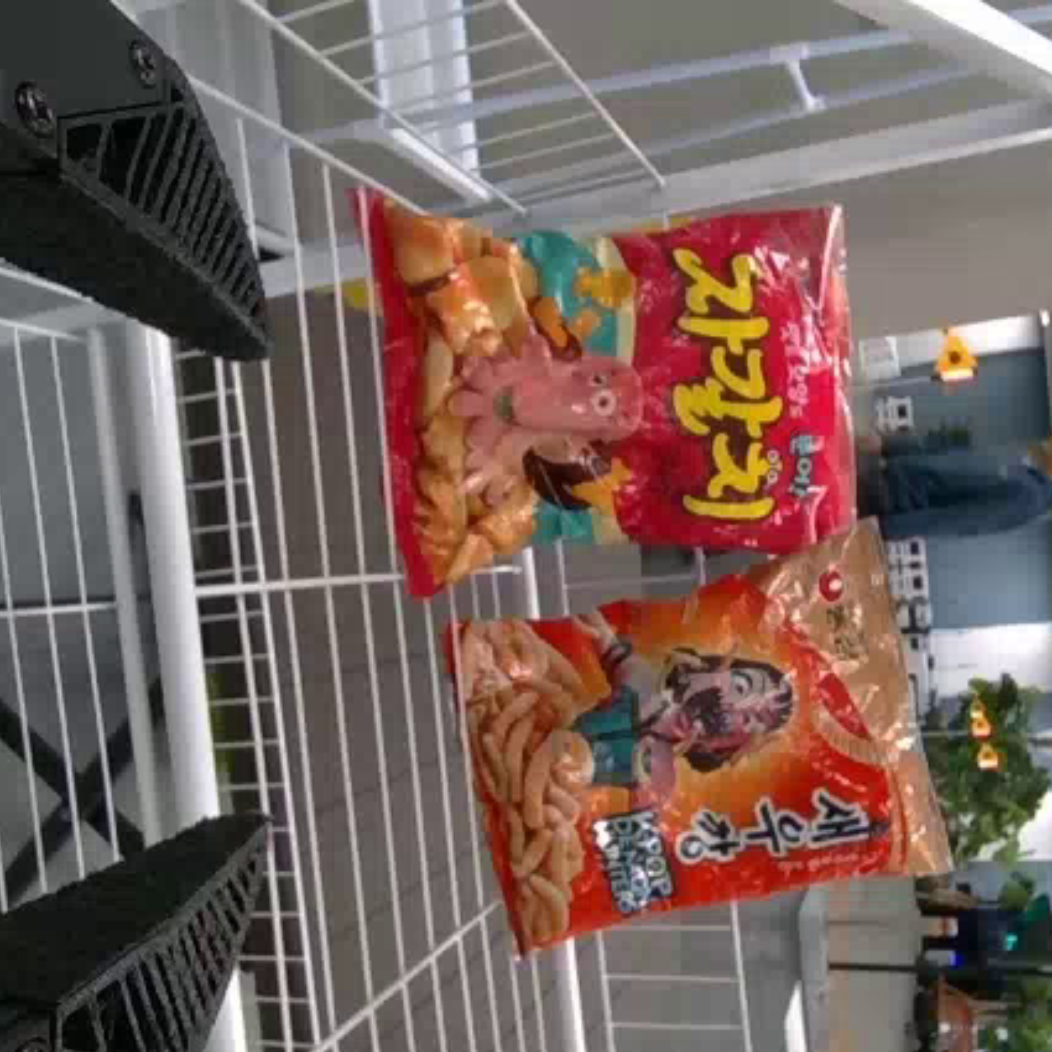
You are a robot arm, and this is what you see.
Question: For my lab report, what is the width of the snack bag at [709, 748]? Answer in centimeters.
Answer: 14.6

Question: I need the length of the snack bag at [709, 748]. Answer in centimeters.
Answer: 20.7

